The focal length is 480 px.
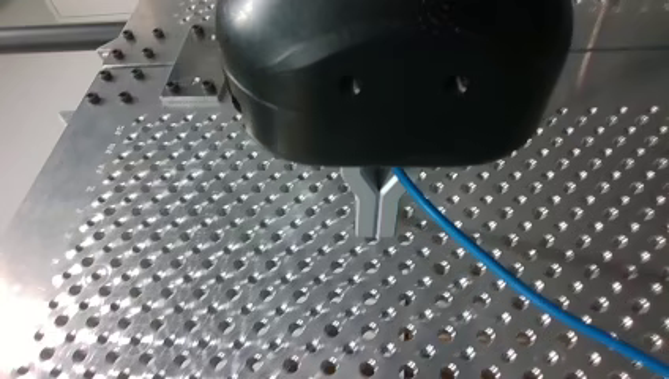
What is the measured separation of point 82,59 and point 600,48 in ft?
5.697

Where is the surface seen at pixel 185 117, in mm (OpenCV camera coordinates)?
(-123, -69, 381)

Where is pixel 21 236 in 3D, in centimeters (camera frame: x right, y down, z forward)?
(-21.5, 2.1, 32.5)

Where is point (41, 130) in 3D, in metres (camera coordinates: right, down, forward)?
(-0.922, -0.229, 1.488)

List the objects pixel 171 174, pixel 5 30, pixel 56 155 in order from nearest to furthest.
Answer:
1. pixel 171 174
2. pixel 56 155
3. pixel 5 30

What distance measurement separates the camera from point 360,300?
10.65 inches

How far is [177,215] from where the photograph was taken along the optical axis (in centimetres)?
32.1

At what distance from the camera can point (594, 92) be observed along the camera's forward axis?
350mm

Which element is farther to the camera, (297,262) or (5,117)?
(5,117)

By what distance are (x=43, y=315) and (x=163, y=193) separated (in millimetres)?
103

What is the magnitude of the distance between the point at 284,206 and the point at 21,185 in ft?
4.462

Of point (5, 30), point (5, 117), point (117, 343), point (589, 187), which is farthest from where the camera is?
point (5, 117)

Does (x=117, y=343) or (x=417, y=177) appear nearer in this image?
(x=117, y=343)

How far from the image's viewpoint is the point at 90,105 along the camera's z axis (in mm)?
402

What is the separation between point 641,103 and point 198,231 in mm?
318

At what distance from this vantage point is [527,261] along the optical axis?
0.899 ft

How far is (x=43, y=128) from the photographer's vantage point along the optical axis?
1.490 metres

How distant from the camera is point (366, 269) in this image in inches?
11.30

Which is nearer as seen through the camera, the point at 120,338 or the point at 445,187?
the point at 120,338

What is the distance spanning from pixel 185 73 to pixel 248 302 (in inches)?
8.89

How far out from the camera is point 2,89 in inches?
64.45

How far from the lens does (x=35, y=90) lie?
1603 mm

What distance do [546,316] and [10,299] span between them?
31.4cm
